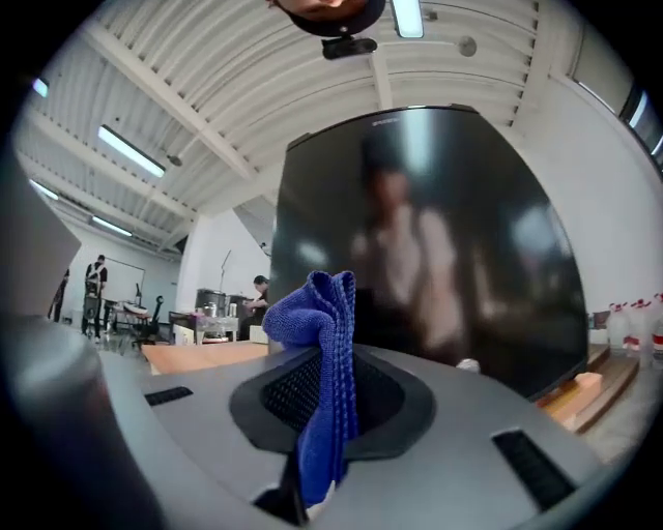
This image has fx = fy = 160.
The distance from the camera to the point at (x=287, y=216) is 216 millimetres.
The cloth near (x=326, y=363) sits 89 millimetres from the camera.
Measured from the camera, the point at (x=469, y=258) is 120 millimetres away.
